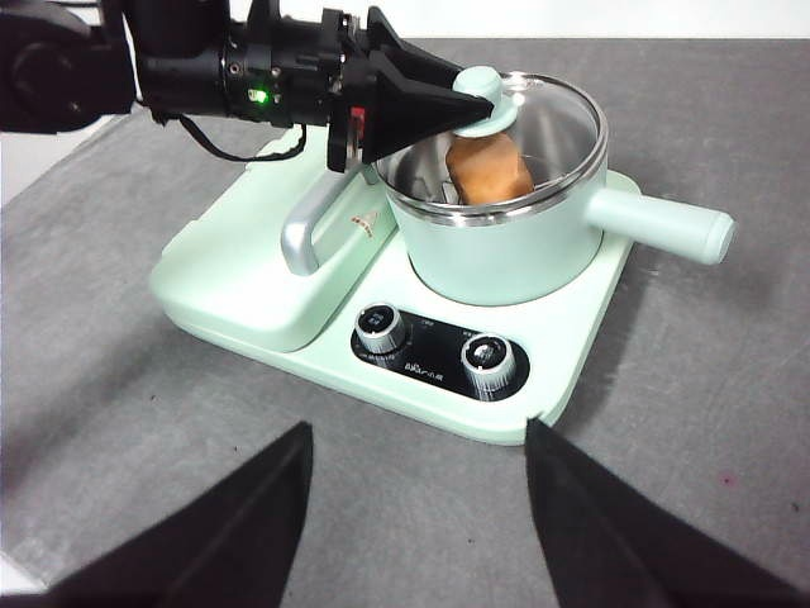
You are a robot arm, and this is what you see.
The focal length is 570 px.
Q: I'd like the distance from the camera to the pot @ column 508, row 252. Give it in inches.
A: 14.4 inches.
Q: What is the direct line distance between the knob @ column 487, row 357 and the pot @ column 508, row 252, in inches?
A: 2.7 inches.
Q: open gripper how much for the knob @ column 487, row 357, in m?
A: 0.031 metres.
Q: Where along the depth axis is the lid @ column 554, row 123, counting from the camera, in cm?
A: 40.8 centimetres.
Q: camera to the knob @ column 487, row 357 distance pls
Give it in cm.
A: 36.0 centimetres.
